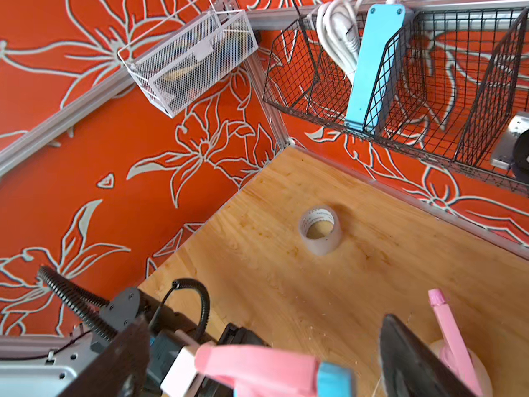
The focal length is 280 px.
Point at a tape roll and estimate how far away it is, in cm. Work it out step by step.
Pixel: (320, 245)
Endpoints: (310, 209), (331, 251)
Span in the image = √((331 − 310)² + (251 − 209)²) = 47 px
Real span ≈ 10.2 cm
Distance = focal length × real span ÷ span in the image = 280 × 10.2 ÷ 47 = 60.8 cm
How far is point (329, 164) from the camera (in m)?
0.820
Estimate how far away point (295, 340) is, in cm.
52.9
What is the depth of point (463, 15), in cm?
32.5
